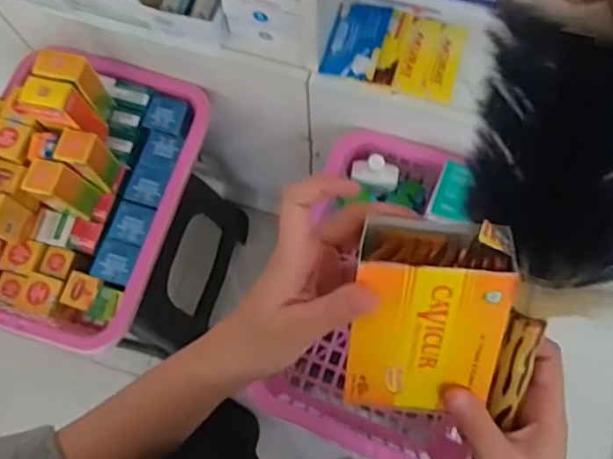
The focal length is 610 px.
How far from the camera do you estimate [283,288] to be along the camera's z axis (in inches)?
13.77

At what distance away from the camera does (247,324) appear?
1.200 feet

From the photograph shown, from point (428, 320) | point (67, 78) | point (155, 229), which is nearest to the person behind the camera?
point (428, 320)

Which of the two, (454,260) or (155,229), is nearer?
(454,260)

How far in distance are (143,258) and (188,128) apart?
0.681 ft

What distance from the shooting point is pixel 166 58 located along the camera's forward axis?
3.021 feet

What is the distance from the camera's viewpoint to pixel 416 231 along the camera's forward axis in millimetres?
352

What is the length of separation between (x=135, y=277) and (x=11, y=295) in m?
0.20

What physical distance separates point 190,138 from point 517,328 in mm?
635

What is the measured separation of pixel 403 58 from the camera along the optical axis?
800 mm

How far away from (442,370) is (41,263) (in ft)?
2.30

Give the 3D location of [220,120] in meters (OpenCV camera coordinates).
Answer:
(-0.167, -0.218, 1.173)

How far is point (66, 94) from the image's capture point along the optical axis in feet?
2.51

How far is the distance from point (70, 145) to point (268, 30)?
1.012 feet

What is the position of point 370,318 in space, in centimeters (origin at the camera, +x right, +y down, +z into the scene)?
(3.5, 4.6, 34.0)

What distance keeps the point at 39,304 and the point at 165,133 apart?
0.30 metres

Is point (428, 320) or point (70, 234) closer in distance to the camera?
point (428, 320)

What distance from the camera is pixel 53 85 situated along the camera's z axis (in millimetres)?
770

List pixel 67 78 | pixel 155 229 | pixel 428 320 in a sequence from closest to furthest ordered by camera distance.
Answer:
pixel 428 320 → pixel 67 78 → pixel 155 229

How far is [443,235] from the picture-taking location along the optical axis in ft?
1.16

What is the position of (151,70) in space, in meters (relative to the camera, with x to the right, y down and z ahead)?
(-0.241, -0.253, 0.932)

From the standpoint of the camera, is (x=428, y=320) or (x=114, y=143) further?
(x=114, y=143)

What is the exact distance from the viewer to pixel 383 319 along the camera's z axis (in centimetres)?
33.9
